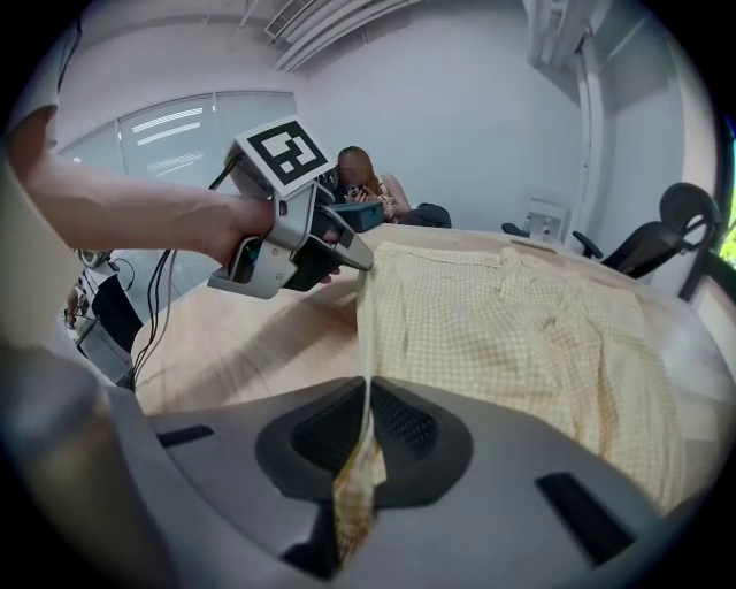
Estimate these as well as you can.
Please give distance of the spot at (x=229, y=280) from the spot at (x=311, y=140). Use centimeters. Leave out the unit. 14.0
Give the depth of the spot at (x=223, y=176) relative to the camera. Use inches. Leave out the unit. 4.3
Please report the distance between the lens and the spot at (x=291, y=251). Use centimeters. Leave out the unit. 14.4
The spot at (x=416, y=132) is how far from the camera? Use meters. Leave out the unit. 1.323
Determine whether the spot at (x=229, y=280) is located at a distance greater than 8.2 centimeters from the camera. yes
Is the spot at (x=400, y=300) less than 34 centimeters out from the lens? yes
